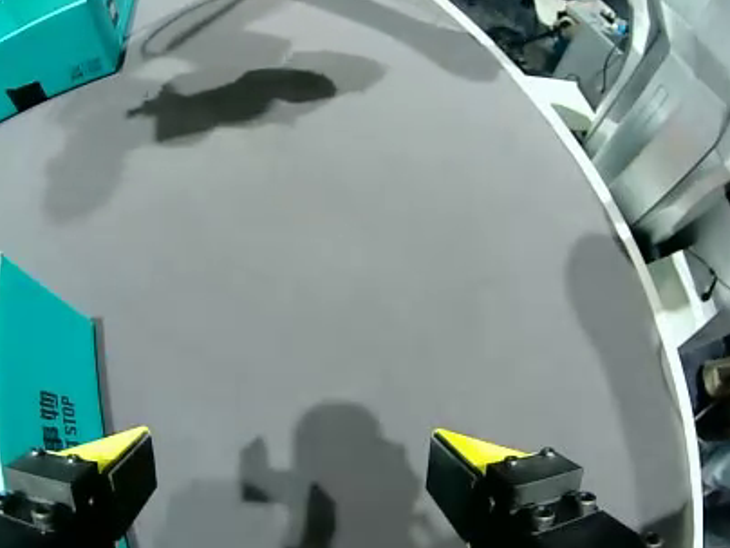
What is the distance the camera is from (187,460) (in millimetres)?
250

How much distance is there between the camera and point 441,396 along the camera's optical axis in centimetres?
30.7

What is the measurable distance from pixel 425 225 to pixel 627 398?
0.301m

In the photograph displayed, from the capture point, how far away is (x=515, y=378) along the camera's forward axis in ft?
1.065

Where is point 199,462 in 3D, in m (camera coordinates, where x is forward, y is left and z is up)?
(0.252, 0.126, -0.147)

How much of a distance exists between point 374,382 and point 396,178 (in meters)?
0.213

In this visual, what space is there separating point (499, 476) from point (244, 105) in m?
0.457

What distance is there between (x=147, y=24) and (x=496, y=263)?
680 mm

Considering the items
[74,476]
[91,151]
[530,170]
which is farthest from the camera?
[530,170]

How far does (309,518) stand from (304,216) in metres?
0.267

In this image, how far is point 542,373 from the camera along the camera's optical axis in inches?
13.05

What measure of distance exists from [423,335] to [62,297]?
1.132ft

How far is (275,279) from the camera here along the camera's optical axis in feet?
1.076

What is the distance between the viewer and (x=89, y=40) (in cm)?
35.5

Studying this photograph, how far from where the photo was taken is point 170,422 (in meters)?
0.260

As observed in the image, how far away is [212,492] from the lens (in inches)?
9.59

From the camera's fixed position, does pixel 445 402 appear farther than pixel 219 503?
Yes

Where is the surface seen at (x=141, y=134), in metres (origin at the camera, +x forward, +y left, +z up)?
(0.378, 0.258, 0.172)

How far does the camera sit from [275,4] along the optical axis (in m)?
0.547

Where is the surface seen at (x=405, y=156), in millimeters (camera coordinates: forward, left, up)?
(414, -48, 131)

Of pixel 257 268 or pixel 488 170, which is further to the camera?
pixel 488 170

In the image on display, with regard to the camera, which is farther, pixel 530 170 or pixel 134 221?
pixel 530 170

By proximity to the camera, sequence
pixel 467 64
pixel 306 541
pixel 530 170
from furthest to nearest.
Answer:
1. pixel 467 64
2. pixel 530 170
3. pixel 306 541
